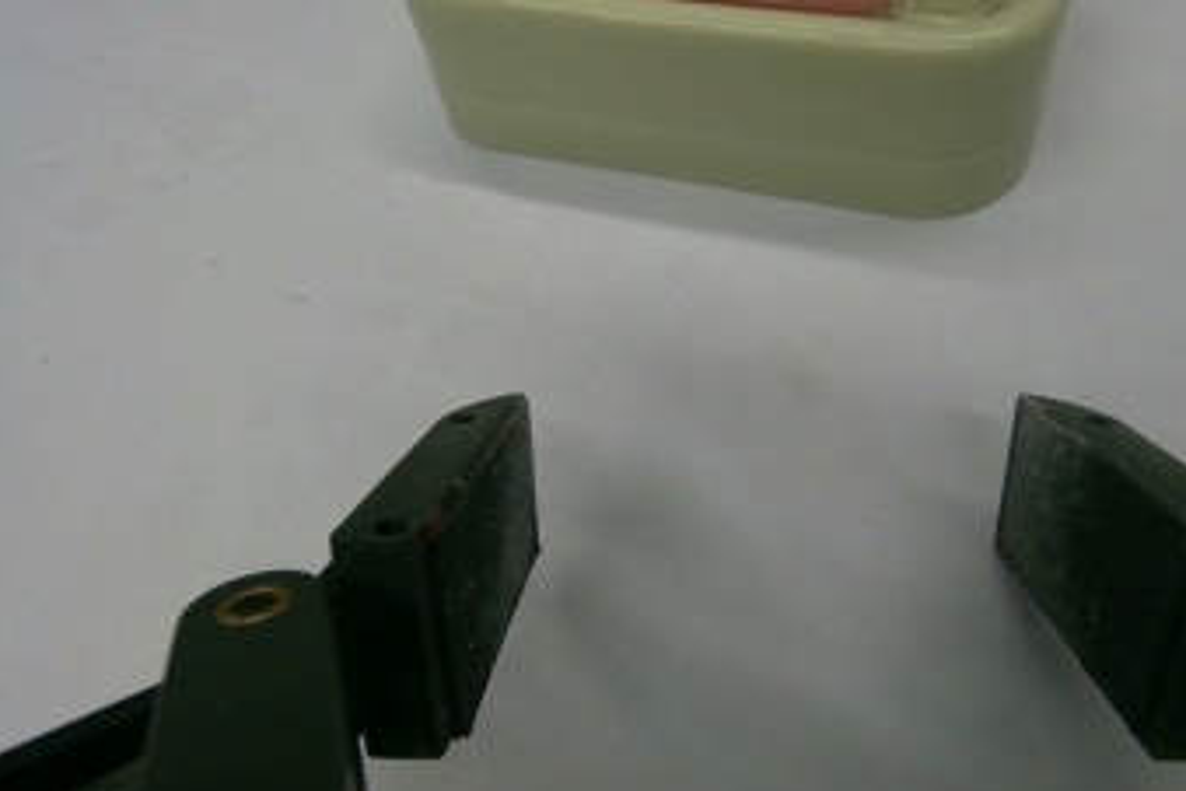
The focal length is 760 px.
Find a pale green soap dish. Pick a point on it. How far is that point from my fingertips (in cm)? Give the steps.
Where the fingertips would meet: at (765, 463), depth ~ 11.2 cm
Pale green soap dish: at (848, 113), depth ~ 12.4 cm
Forward = object depth - fingertip depth = 12.4 - 11.2 = 1.2 cm
Right of the fingertips ~ 1.5 cm
Down from the fingertips ~ -5.7 cm
Distance = sqrt(forward**2 + right**2 + down**2) = sqrt(1.2**2 + 1.5**2 + (-5.7)**2) = 6.0 cm
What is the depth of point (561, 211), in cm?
14.8
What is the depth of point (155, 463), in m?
0.129
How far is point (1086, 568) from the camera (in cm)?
7.7
